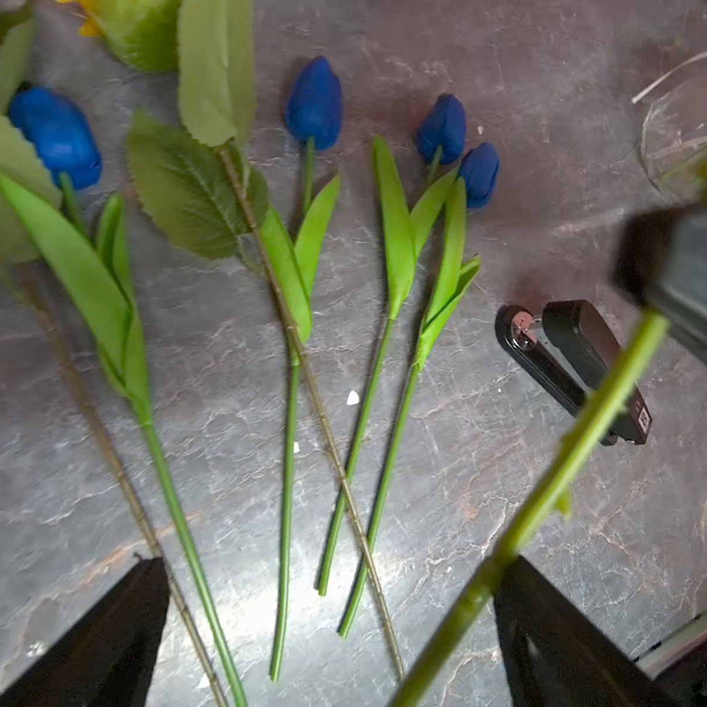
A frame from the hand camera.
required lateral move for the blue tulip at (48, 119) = left
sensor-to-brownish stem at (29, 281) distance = 0.193 m
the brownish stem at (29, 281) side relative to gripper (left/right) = left
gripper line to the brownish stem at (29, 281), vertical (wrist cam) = up: 0.029 m
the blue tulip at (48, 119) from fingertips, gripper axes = left: 0.125 m, then up: 0.094 m, then forward: 0.139 m
